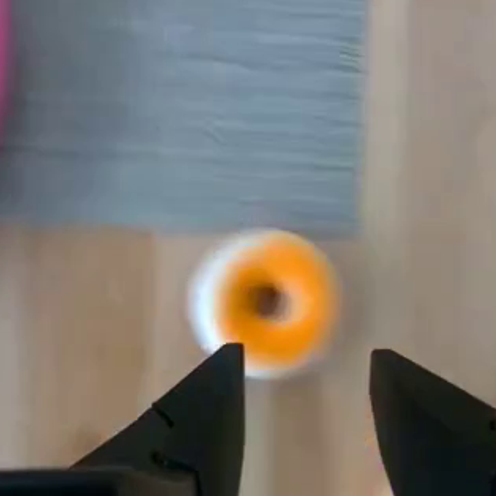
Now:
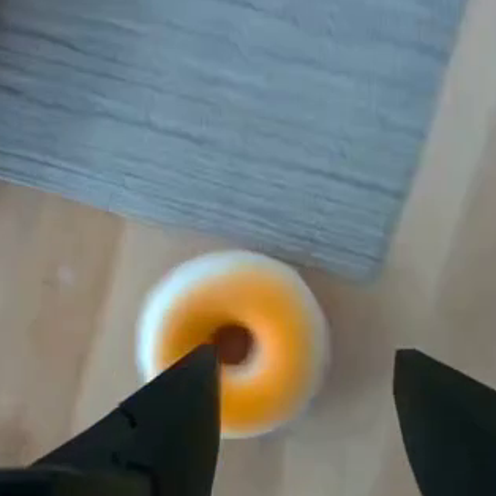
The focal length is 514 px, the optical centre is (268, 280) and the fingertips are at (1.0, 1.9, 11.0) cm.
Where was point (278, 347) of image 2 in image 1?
[309, 292]
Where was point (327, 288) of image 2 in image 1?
[328, 246]
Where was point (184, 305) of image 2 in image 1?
[231, 275]
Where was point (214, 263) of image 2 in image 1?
[244, 238]
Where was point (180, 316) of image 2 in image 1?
[230, 285]
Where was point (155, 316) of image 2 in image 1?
[209, 291]
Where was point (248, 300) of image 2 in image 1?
[278, 262]
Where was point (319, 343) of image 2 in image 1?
[336, 288]
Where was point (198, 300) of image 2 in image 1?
[241, 269]
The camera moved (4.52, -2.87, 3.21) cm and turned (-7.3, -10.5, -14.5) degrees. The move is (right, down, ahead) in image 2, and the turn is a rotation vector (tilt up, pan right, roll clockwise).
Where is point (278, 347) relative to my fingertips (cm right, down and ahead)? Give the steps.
Match in image 1: (309, 292)
Lens distortion: small
Corrected for the turn = (309, 292) rotated by (7.3, 10.5, 14.5) degrees = (410, 249)
Disparity in x = 410 − 278 = 132 px
Pixels from centre = 410 − 268 = 142 px
Depth = (focal length × move right − pixels from centre × move ahead) / disparity = (514 × 4.52 − 142 × 3.21) / 132 = (2323.28 − 455.82) / 132 = 1867.46 / 132 = 14.1 cm
Right of the camera = (x − centre x) × depth / focal length = (278 − 268) × 14.1 / 514 = 0.3 cm
Down from the camera = (y − centre y) × depth / focal length = (347 − 280) × 14.1 / 514 = 1.8 cm
From the fingertips = (right, down, depth) − fingertips = (0.3, 1.8, 14.1) − (1.0, 1.9, 11.0) = (-0.7, -0.1, 3.1) cm
Between the fingers? no
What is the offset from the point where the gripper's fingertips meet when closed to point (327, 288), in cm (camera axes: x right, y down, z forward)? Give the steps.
Match in image 1: (328, 246)
Lens distortion: small
Corrected for the turn = (328, 246) rotated by (7.3, 10.5, 14.5) degrees = (443, 207)
Disparity in x = 443 − 327 = 116 px
Pixels from centre = 443 − 268 = 175 px
Depth = (focal length × move right − pixels from centre × move ahead) / disparity = (514 × 4.52 − 175 × 3.21) / 116 = (2323.28 − 561.75) / 116 = 1761.53 / 116 = 15.2 cm
Right of the camera = (x − centre x) × depth / focal length = (327 − 268) × 15.2 / 514 = 1.7 cm
Down from the camera = (y − centre y) × depth / focal length = (288 − 280) × 15.2 / 514 = 0.2 cm
From the fingertips = (right, down, depth) − fingertips = (1.7, 0.2, 15.2) − (1.0, 1.9, 11.0) = (0.7, -1.7, 4.2) cm
Between the fingers? no
